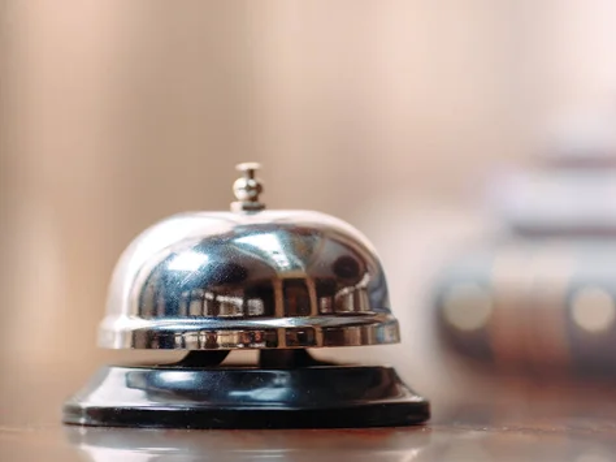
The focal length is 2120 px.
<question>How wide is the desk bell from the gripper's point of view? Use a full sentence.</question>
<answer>The real width of the desk bell is roughly 6.9cm.</answer>
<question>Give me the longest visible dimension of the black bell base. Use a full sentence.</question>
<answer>Along its longest axis, the black bell base measures 8.4cm.</answer>
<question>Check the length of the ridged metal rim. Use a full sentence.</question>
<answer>The length of the ridged metal rim is about 7.0cm.</answer>
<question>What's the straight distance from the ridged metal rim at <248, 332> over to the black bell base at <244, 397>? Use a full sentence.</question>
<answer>The black bell base at <244, 397> lies at a distance from the ridged metal rim at <248, 332> of about 1.5cm.</answer>
